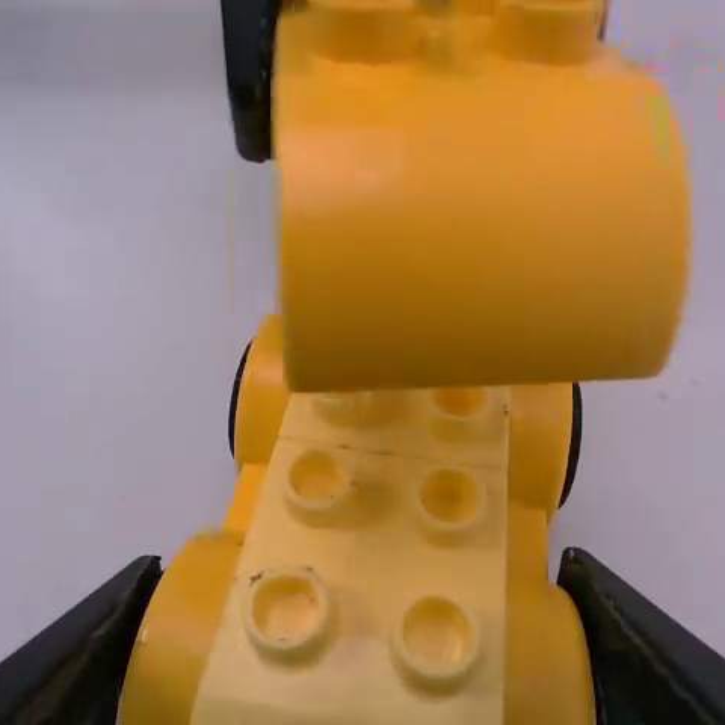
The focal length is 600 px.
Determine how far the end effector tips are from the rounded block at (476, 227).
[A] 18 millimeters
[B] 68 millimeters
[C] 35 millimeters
B
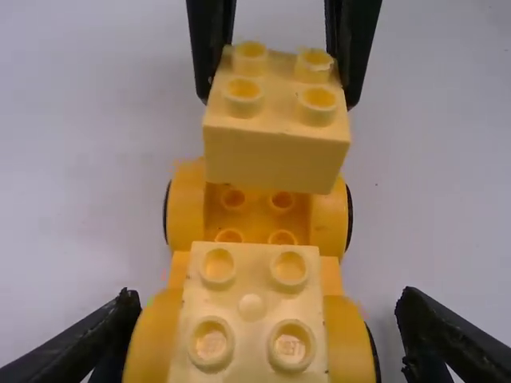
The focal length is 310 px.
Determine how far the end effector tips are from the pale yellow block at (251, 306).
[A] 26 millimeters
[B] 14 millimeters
A
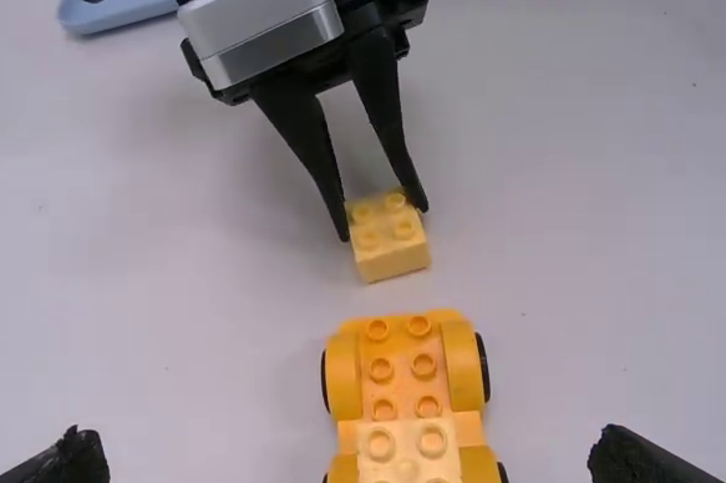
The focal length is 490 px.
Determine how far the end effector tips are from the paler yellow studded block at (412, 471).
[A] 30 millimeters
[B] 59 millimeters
B
